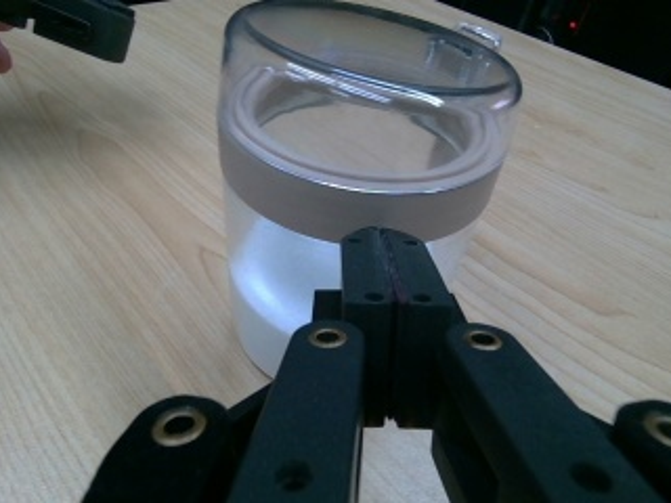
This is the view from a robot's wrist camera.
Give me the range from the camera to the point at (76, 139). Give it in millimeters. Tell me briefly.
261 mm.
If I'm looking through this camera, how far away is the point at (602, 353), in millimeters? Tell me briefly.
The point at (602, 353) sits about 189 mm away.
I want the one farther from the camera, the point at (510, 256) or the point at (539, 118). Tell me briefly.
The point at (539, 118) is further.
